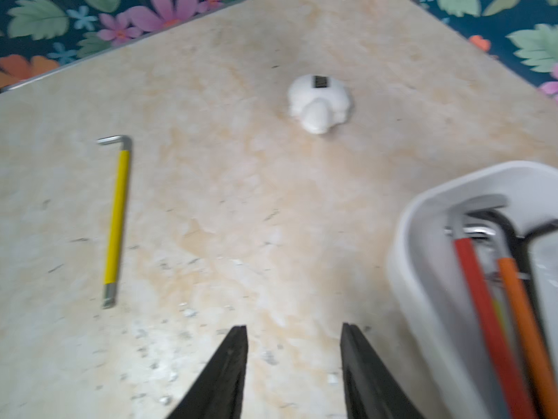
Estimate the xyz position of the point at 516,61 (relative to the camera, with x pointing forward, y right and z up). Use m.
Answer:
(0.317, 0.330, 0.192)

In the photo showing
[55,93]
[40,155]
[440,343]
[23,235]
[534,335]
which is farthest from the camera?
[55,93]

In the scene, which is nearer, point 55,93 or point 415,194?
point 415,194

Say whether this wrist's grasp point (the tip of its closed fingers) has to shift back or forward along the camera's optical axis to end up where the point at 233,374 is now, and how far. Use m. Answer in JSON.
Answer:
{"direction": "back", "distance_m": 0.019}

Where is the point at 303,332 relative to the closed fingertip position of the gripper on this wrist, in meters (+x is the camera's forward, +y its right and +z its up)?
(0.104, 0.019, -0.047)

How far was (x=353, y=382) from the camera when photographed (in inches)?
3.15

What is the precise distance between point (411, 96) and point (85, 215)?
0.396m

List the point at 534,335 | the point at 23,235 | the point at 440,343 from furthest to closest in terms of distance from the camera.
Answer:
1. the point at 23,235
2. the point at 534,335
3. the point at 440,343

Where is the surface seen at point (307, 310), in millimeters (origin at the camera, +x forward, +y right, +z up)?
(206, 25, -82)

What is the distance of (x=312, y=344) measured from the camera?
7.75 inches

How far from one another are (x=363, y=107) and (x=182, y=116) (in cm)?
22.5

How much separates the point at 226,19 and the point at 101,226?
33.4 centimetres

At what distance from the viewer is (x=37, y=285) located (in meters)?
0.219

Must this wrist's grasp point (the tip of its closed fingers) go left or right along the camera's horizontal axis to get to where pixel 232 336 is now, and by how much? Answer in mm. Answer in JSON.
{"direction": "left", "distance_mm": 19}

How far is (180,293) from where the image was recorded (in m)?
0.214

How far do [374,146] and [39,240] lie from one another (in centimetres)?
35.9

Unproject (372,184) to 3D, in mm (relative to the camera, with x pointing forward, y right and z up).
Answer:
(244, 98, 24)

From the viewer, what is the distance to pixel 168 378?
7.49 inches

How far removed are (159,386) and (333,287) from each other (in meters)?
0.159

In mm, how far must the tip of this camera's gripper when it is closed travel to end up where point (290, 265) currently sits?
125

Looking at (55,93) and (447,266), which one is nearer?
(447,266)

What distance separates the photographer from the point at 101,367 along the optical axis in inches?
7.62

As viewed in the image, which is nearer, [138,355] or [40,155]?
[138,355]

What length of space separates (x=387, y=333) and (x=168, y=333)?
0.610 ft

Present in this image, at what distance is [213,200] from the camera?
0.248m

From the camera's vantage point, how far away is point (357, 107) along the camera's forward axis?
0.287 meters

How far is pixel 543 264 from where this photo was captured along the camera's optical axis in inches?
8.16
